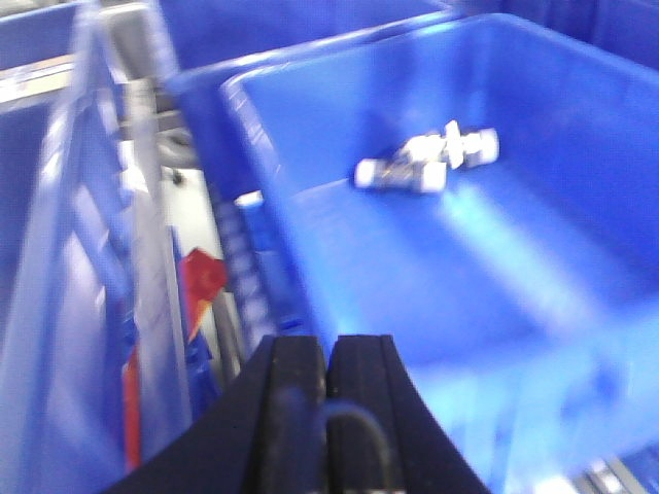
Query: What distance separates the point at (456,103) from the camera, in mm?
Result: 602
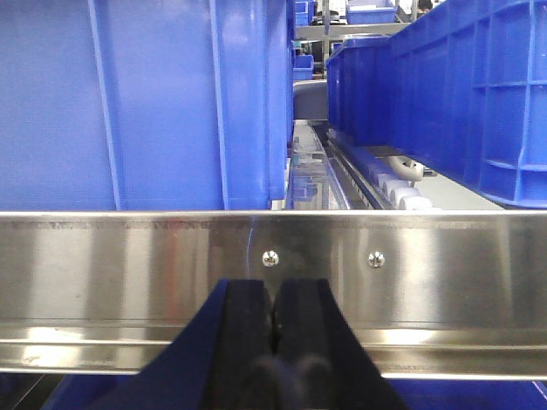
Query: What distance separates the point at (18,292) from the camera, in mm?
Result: 265
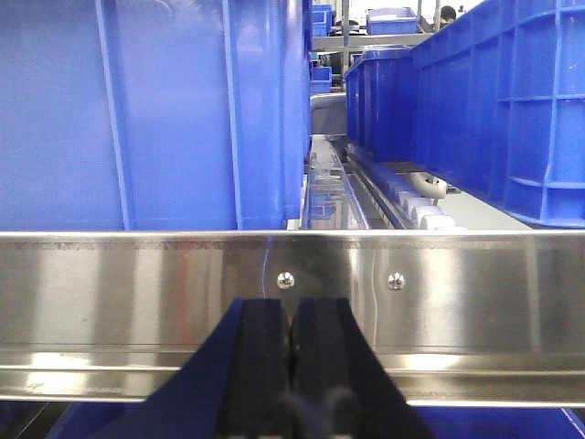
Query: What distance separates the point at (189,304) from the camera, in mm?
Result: 260
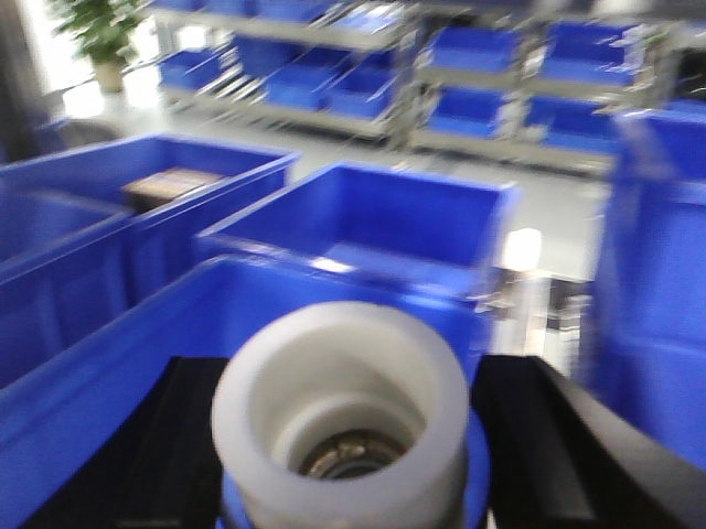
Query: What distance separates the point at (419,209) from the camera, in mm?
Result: 982
